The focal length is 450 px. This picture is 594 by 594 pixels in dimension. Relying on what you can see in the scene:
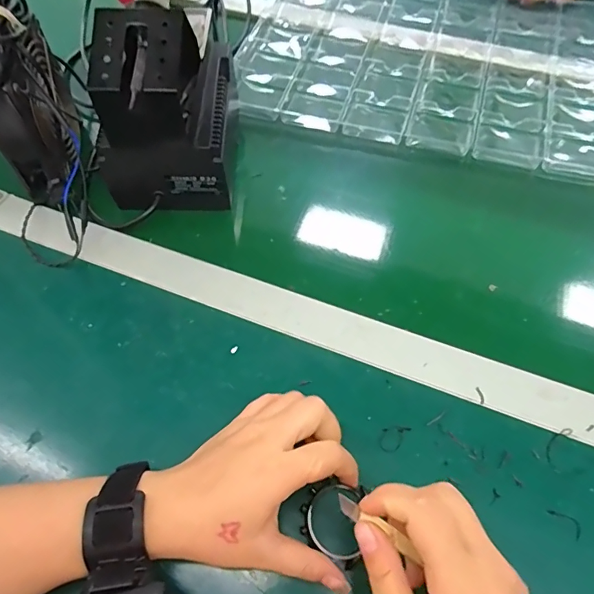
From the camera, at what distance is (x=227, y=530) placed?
248 mm

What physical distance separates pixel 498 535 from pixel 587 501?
6.8 cm

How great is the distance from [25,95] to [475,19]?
0.548m

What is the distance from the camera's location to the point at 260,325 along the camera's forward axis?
14.74 inches

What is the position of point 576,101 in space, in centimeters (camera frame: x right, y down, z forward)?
(31.1, -21.6, 53.9)

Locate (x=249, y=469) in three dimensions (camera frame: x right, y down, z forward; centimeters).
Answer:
(-2.9, 10.4, 26.1)

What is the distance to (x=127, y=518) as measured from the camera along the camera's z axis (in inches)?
9.57

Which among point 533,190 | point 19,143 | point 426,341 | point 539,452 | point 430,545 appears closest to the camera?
point 430,545

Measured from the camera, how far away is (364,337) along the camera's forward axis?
0.367 metres

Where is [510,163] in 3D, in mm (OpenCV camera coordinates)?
(222, -137, 495)

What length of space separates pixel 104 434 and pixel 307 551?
17.6cm

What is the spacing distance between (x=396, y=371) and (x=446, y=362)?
40 millimetres

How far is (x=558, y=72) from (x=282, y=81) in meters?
0.326

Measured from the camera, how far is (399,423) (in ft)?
1.093

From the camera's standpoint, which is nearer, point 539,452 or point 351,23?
point 539,452

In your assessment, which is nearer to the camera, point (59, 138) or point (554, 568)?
point (554, 568)

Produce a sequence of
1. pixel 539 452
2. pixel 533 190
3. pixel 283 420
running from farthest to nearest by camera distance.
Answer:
pixel 533 190 > pixel 539 452 > pixel 283 420

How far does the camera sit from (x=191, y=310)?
0.384 m

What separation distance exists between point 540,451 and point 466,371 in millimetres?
74

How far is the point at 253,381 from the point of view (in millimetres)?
349

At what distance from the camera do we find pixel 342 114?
0.525 metres

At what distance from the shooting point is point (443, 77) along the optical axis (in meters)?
0.566

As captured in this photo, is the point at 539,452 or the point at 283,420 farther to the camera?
the point at 539,452
